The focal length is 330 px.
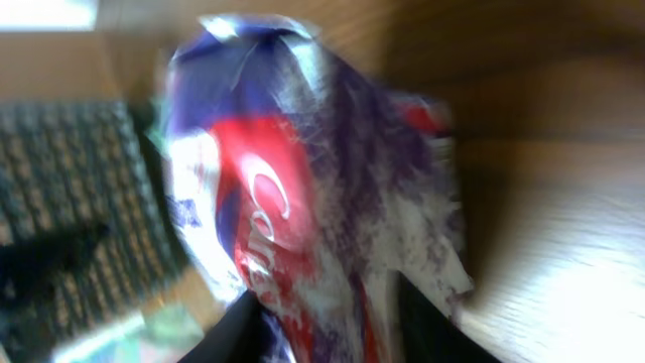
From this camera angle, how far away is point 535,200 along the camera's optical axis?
128 millimetres

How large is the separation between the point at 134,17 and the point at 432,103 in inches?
18.74

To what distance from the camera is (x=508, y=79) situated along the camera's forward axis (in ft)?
0.400

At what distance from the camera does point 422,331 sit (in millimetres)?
62

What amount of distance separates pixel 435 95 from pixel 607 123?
62mm

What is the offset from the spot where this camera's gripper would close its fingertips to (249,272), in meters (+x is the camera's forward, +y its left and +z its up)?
(0.001, 0.020, 0.008)

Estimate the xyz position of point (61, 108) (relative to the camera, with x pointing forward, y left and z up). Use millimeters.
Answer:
(476, 379, 105)

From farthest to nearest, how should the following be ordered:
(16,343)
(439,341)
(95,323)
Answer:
(95,323) > (16,343) > (439,341)

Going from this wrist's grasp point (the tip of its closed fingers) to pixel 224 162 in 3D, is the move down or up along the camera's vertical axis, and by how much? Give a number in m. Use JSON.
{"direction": "up", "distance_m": 0.040}

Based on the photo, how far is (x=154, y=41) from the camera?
1.380ft

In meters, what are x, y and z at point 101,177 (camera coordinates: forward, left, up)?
(0.501, 0.337, 0.003)

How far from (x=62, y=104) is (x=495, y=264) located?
1.920ft

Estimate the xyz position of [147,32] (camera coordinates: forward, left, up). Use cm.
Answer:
(43.1, 22.8, 19.6)

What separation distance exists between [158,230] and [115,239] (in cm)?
6.5

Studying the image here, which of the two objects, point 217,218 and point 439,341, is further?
point 217,218

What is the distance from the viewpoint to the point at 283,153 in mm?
99

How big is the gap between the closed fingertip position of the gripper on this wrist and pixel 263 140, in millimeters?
50

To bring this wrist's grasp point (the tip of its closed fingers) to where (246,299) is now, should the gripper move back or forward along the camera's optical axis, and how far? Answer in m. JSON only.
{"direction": "back", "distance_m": 0.019}

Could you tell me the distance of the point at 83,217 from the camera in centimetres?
48.8

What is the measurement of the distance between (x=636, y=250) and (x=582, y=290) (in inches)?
1.00

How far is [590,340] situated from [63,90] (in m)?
1.005

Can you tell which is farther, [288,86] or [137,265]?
[137,265]

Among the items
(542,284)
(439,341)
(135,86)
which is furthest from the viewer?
(135,86)

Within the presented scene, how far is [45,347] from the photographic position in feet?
1.513

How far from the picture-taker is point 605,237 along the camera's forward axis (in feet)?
0.373

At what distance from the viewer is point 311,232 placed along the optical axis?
0.095 m

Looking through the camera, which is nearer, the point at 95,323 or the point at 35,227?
the point at 35,227
